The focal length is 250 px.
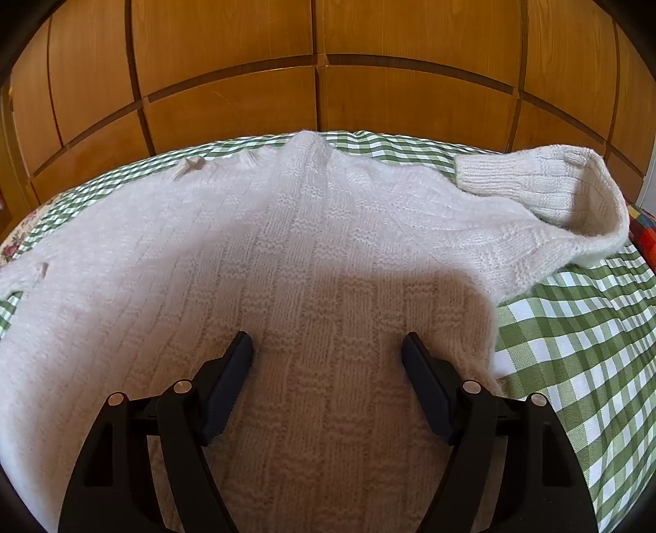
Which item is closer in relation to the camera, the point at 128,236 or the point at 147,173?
the point at 128,236

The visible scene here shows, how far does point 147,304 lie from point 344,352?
12.2 cm

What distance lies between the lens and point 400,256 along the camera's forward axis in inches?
5.74

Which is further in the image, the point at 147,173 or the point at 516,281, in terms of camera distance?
the point at 147,173

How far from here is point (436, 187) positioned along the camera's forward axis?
0.645ft

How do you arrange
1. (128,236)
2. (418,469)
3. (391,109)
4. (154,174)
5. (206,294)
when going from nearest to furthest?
(418,469) < (206,294) < (128,236) < (154,174) < (391,109)

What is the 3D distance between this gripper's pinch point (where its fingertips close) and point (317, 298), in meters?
0.025

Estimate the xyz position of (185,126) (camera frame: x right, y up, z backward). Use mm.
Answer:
(-296, 306, -401)

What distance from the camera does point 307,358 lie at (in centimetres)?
10.9

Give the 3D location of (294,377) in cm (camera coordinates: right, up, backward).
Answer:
(-1.5, -4.5, -10.3)

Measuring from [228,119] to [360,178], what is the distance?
0.367 metres

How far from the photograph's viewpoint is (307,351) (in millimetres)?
111

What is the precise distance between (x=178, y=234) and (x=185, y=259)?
1.55 inches

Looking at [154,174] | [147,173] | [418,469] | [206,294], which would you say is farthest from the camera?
[147,173]

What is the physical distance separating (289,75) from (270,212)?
0.346m

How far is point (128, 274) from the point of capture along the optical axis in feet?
0.490

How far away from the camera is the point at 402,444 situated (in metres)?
0.081

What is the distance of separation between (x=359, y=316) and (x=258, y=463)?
8.3 centimetres

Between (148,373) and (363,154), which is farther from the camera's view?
(363,154)

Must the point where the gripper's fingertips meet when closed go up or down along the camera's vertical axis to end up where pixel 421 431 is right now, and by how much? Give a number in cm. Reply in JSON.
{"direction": "down", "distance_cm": 2.8}

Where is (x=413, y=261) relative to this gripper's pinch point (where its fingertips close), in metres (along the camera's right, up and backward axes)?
(0.049, 0.044, -0.012)

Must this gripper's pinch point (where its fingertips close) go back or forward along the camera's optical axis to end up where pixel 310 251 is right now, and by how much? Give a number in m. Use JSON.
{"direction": "forward", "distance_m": 0.022}

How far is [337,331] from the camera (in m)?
0.117

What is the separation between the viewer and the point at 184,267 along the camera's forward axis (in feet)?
0.484

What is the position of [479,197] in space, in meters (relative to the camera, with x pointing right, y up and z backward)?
(0.136, 0.069, -0.191)

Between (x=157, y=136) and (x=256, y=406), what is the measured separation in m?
0.593

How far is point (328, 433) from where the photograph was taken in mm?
86
